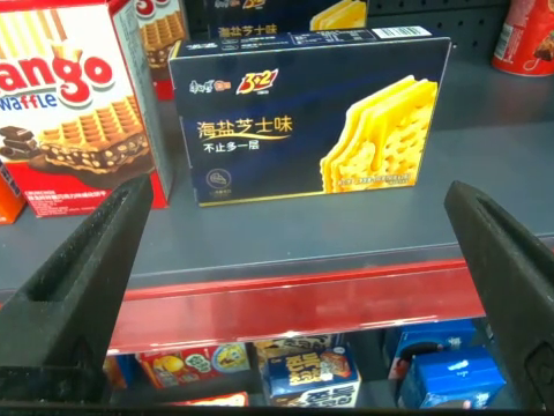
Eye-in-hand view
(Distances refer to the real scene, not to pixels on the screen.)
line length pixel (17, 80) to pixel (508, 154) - 320 mm
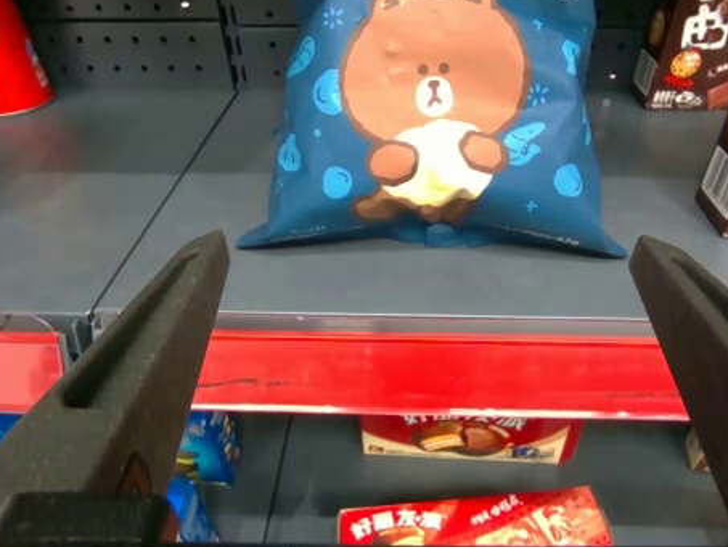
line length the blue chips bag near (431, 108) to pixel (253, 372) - 147 mm
